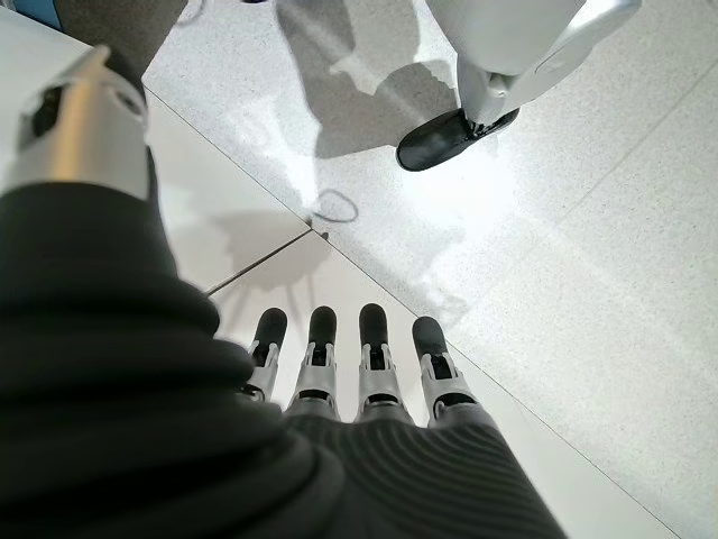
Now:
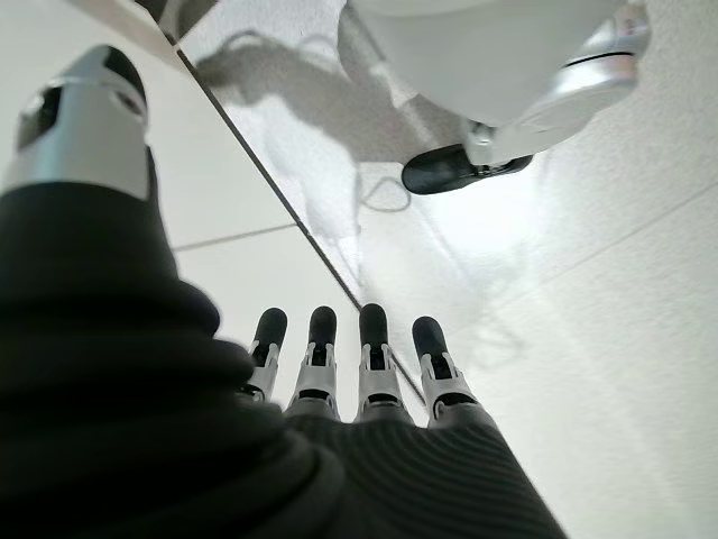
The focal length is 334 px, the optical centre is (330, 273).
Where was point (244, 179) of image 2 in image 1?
[254, 195]
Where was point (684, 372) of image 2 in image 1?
[704, 273]
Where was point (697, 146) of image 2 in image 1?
[662, 63]
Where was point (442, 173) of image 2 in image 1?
[437, 144]
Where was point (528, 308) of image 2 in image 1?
[548, 252]
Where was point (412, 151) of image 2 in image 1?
[401, 131]
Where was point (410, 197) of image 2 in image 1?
[407, 176]
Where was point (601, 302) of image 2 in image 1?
[614, 229]
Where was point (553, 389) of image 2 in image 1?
[590, 322]
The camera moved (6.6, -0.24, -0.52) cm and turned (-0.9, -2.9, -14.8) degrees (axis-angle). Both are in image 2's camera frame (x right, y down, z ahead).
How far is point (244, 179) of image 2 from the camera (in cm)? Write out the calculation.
In image 1: (254, 195)
Lens distortion: small
Corrected for the turn = (254, 195) rotated by (0.9, 2.9, 14.8) degrees = (294, 176)
Parallax in x = 294 − 244 = 50 px
Pixels from centre = 294 − 330 = -36 px
Depth = (focal length × move right − pixels from centre × move ahead) / parallax = (334 × 6.6 − (-36) × (-0.52)) / 50 = (2204.4 − 18.72) / 50 = 2185.68 / 50 = 43.7 cm
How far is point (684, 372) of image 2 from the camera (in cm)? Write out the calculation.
In image 1: (704, 273)
Lens distortion: too large to triangulate
Estimated depth ≈ 50.9 cm
